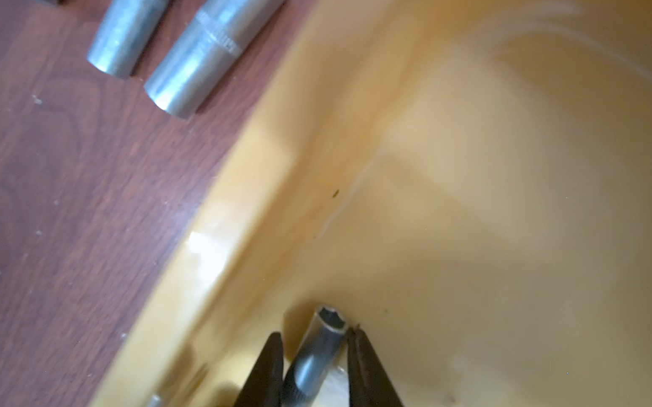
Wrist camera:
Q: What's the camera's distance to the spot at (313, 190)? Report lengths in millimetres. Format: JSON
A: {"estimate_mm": 84}
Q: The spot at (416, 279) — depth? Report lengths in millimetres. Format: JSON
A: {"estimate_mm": 90}
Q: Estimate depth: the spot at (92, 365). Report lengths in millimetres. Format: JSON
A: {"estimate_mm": 109}
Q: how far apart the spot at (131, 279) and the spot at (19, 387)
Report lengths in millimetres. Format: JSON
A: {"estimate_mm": 69}
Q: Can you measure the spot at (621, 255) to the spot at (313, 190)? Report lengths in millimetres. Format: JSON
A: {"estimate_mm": 92}
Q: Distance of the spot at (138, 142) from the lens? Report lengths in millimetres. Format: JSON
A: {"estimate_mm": 91}
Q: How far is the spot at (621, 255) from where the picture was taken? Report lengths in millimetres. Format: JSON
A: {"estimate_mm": 85}
